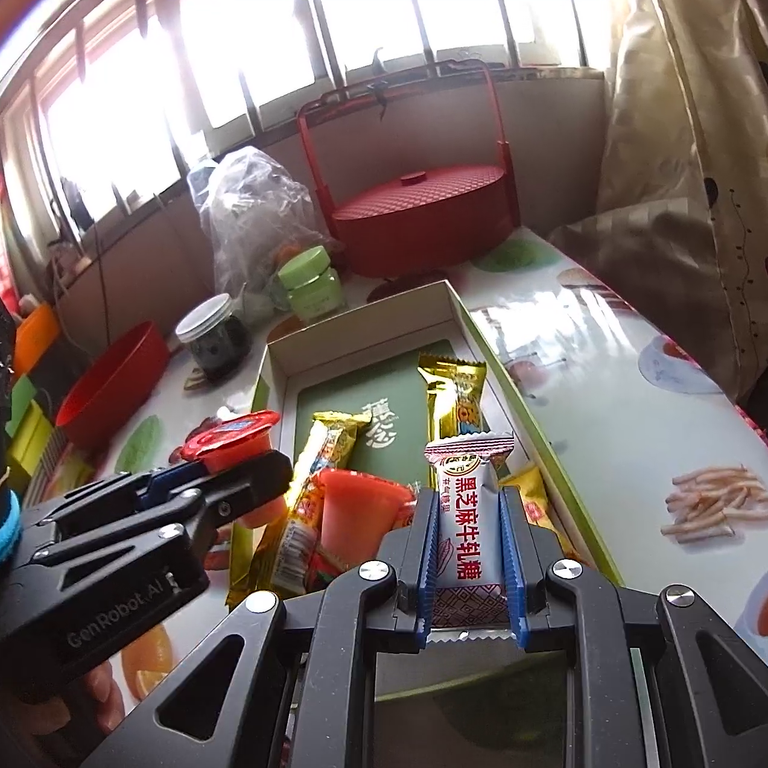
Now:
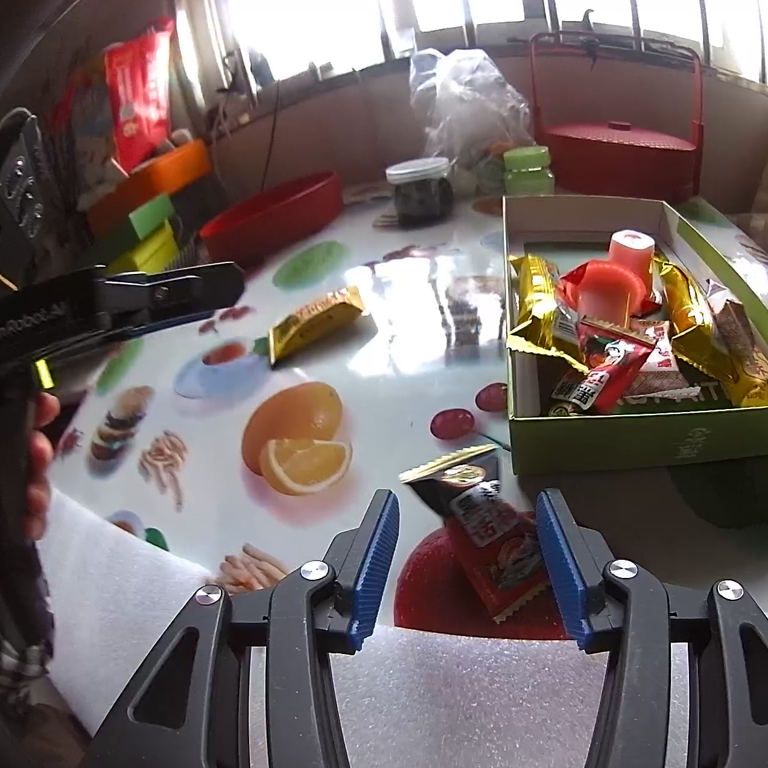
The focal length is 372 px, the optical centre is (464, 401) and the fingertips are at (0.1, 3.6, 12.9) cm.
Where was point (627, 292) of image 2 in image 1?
[370, 501]
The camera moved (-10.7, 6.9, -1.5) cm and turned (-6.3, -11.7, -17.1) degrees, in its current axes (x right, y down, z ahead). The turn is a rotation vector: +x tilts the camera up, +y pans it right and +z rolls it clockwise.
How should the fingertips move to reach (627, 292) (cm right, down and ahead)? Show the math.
In image 1: (370, 501)
Lens distortion: too large to triangulate
Estimated depth: about 17.3 cm
Right of the camera: about 8.4 cm
Down from the camera: about -5.6 cm
From the fingertips = (right, down, depth) - fingertips = (8.4, -5.6, 17.3) - (0.1, 3.6, 12.9) = (8.3, -9.2, 4.4) cm
Between the fingers? no
